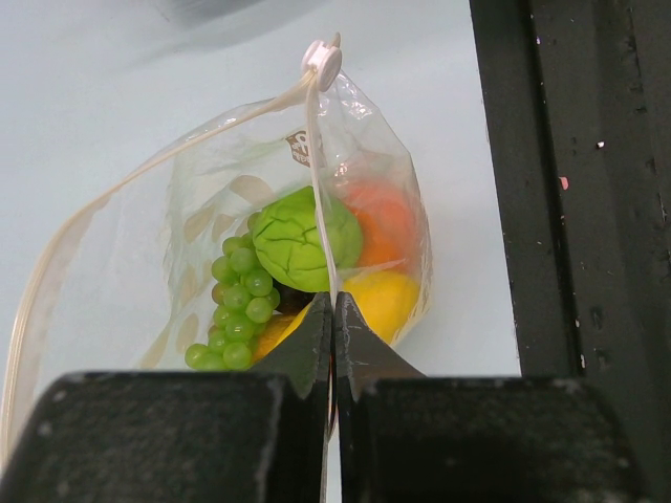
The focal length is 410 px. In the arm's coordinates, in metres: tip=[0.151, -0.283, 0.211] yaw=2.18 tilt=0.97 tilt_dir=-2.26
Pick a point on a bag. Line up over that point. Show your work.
Bag: pixel (120, 293)
Going straight down, the gripper lands at: (405, 289)
Error right in the picture ≈ -0.345 m
Error up in the picture ≈ -0.010 m
Picture right, in the arm's axes = (cos(yaw), sin(yaw)) = (cos(2.18), sin(2.18)) = (-0.572, 0.820)
Picture up, in the arm's axes = (-sin(yaw), cos(yaw)) = (-0.820, -0.572)
Move = error right * picture right + error up * picture up = -0.345 * (-0.572, 0.820) + (-0.010) * (-0.820, -0.572) = (0.206, -0.277) m
New position = tip + move = (0.151, -0.283) + (0.206, -0.277) = (0.357, -0.560) m
Length of the move = sqrt(0.206^2 + (-0.277)^2) = 0.345 m
Lined up already (within 0.02 m)? 0.345 >= 0.02, so no
